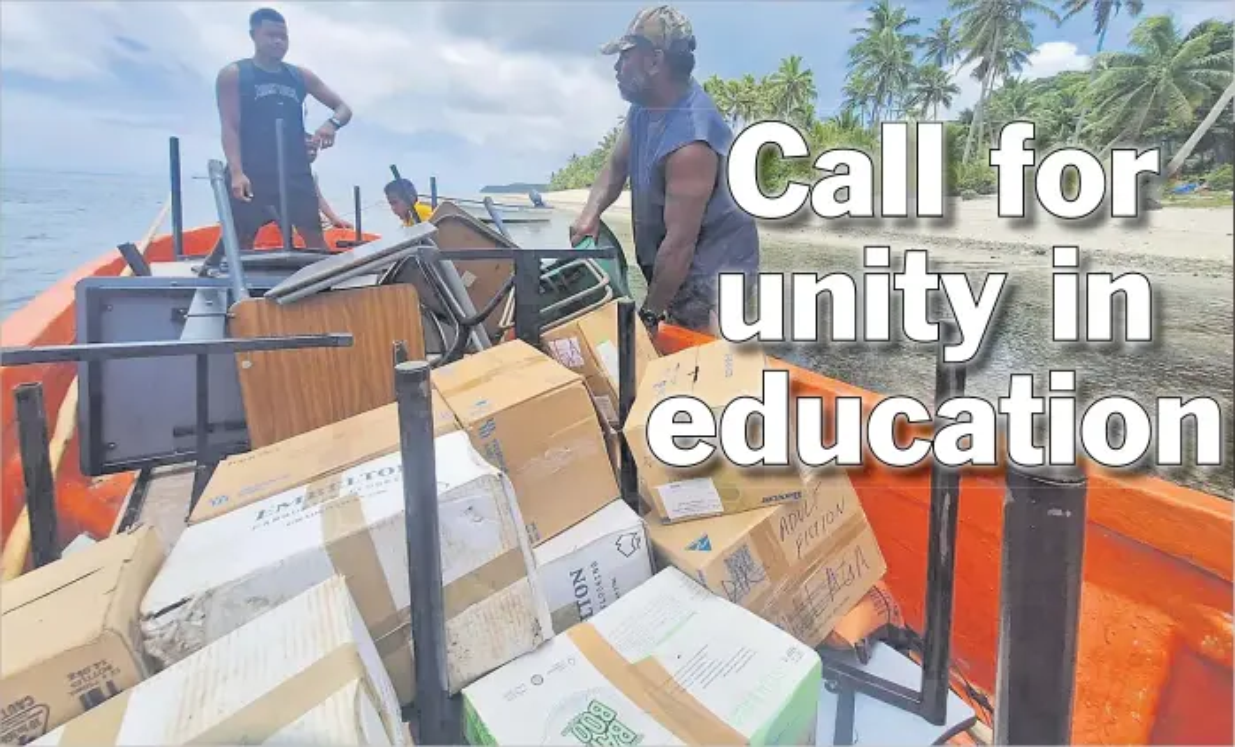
Physically, the black post at (942,546) is about 1.9 feet in length.
Out of the stack of cardboard boxes at (751,507) and the cardboard box at (368,563), closest to the camera is the cardboard box.
